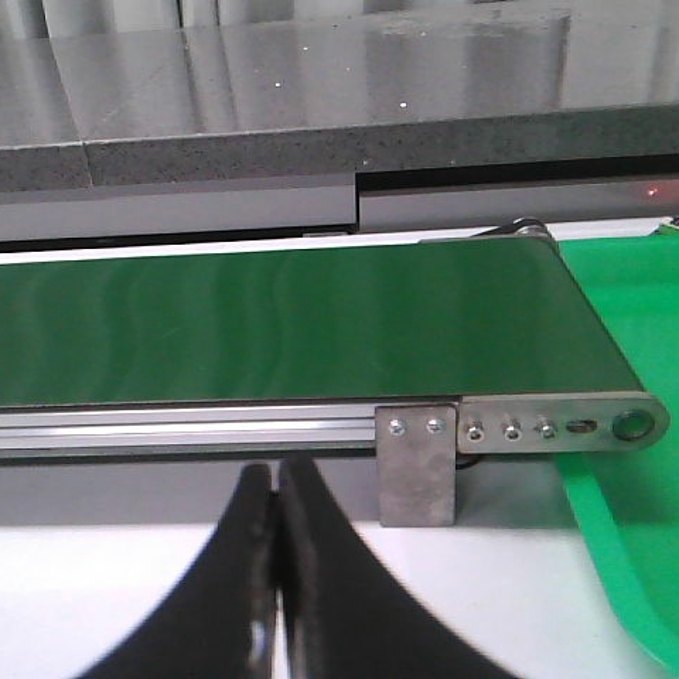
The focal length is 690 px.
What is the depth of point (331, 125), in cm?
53.9
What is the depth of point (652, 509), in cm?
30.5
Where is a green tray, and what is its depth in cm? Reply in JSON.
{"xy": [658, 425], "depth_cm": 27.3}
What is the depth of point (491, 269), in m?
0.372
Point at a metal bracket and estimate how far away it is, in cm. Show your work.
Position in the image: (418, 464)
Opposite edges: (376, 466), (456, 466)
Apparent span = 456 - 376 = 80 px
Actual span ≈ 3.3 cm
Distance = focal length · actual span / apparent span = 690 · 3.3 / 80 = 28.5 cm
